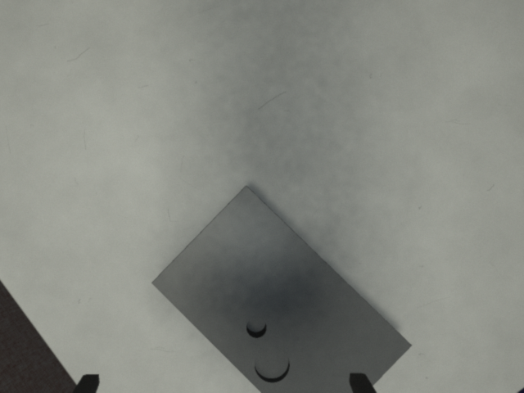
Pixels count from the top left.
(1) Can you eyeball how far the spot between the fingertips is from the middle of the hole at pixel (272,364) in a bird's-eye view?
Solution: 7 centimetres
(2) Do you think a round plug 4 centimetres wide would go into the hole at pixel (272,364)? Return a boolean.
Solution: false
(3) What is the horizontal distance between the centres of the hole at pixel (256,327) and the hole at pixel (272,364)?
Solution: 3 centimetres
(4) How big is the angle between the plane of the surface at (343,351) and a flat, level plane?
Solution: 0 deg
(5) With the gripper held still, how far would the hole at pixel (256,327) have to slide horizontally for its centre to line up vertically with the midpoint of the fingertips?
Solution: 4 centimetres
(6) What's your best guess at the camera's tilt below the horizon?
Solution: 86 deg
